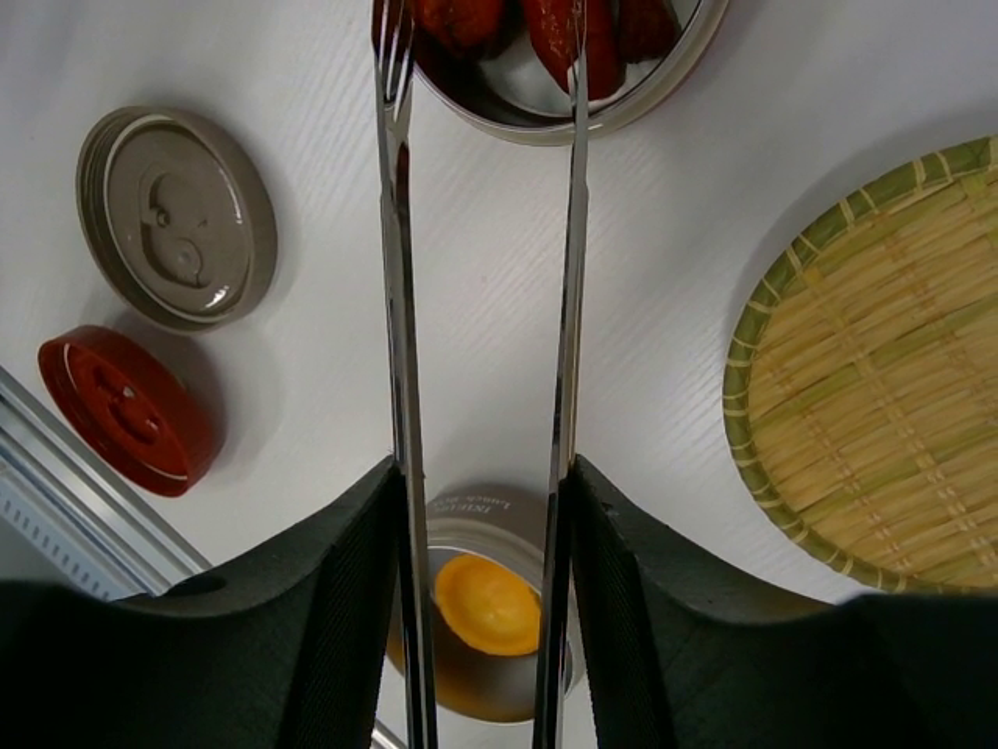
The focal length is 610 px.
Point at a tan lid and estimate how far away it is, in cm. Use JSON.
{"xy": [175, 206], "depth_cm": 32.2}
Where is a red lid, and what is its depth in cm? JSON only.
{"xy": [116, 394], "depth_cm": 37.0}
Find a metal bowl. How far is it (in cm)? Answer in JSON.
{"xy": [507, 94], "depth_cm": 24.1}
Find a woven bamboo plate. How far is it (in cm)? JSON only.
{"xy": [861, 375], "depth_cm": 23.2}
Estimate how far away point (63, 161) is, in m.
0.342
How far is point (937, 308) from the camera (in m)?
0.215
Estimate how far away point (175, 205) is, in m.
0.321
